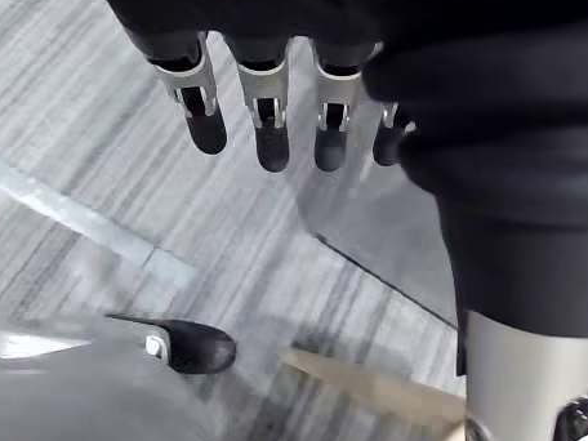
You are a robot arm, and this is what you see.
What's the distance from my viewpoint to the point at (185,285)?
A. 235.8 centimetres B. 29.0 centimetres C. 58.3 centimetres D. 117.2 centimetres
C. 58.3 centimetres
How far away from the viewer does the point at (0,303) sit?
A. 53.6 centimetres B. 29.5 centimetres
A. 53.6 centimetres
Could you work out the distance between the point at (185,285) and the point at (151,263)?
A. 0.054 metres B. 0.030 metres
A. 0.054 metres
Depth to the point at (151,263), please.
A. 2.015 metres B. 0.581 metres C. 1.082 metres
B. 0.581 metres
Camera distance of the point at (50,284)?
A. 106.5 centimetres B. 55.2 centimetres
B. 55.2 centimetres
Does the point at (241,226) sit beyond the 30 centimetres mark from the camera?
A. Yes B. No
A. Yes
